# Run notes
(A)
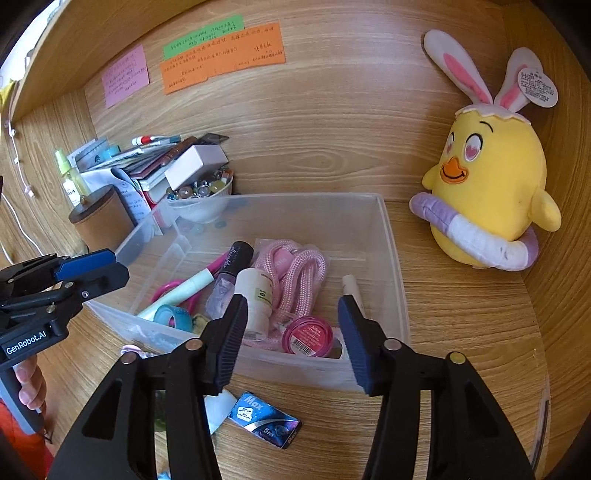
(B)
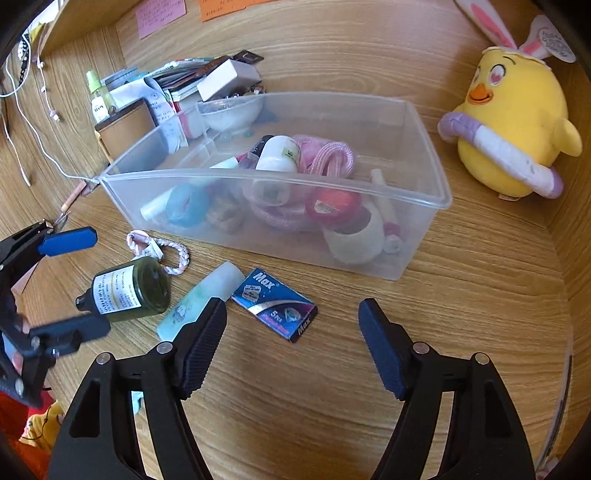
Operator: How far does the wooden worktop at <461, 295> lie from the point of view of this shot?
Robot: 123 millimetres.
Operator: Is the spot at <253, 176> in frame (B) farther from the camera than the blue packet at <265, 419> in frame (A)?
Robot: No.
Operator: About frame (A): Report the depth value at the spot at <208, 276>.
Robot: 216 millimetres.
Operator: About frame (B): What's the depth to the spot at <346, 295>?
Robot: 139 millimetres.
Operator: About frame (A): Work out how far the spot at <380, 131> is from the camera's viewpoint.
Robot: 262 millimetres.
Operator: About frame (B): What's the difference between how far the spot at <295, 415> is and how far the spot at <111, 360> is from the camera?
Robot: 38 millimetres.
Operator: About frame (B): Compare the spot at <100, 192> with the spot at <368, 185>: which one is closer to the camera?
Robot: The spot at <368, 185>.
